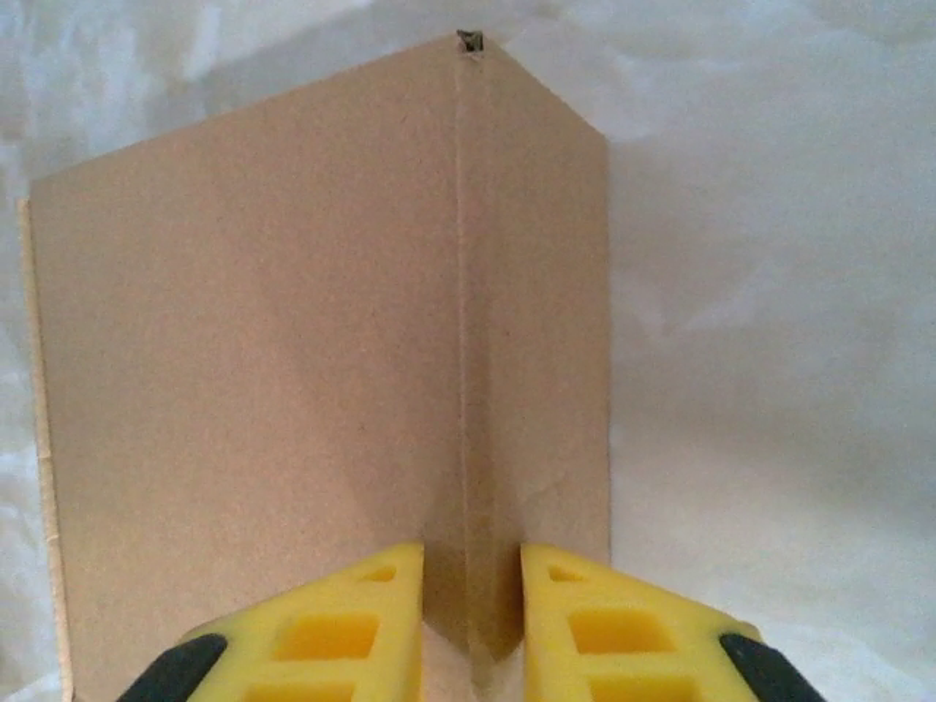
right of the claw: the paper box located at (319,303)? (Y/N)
N
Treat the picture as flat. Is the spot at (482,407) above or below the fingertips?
above
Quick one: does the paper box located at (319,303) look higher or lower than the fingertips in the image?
higher
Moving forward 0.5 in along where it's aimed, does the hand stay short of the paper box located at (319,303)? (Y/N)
Y
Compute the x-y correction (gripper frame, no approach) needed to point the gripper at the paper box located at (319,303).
left: 1.0 in, up: 1.5 in
